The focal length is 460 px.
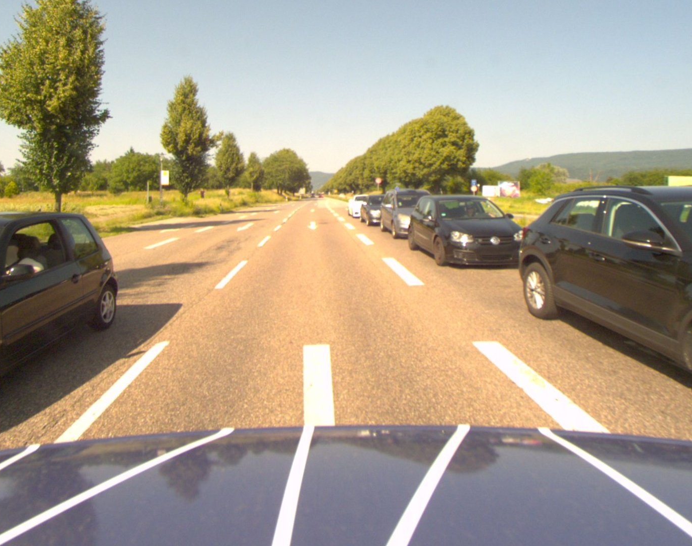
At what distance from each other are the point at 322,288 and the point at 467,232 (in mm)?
3200

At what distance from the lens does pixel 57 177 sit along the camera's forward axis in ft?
56.8

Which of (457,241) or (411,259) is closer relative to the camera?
(457,241)

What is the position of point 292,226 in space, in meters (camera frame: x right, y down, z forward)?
(-2.64, -2.30, 22.24)

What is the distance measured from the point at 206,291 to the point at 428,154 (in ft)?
231

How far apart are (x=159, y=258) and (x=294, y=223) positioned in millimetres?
12640

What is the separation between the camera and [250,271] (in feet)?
32.3

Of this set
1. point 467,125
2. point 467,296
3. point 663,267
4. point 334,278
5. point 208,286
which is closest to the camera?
point 663,267

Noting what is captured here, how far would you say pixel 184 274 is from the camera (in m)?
9.72

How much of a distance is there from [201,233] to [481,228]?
42.4 ft

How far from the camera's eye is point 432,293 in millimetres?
7697

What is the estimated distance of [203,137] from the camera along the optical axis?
35974mm

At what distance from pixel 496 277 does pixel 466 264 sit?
2.16ft

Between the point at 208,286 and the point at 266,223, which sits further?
the point at 266,223

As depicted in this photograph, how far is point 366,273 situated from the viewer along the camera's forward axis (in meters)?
9.57

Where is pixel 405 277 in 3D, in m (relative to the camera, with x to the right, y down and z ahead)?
(1.12, 0.05, 9.02)

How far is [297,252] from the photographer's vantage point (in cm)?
1279

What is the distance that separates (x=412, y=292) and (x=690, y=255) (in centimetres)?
388

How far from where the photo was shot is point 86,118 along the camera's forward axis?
17.5 m

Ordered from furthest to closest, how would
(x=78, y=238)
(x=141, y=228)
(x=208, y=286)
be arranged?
(x=141, y=228) > (x=208, y=286) > (x=78, y=238)

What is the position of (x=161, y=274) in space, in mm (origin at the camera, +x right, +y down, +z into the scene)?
(-3932, 29, 9638)

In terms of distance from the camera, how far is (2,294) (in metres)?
3.52
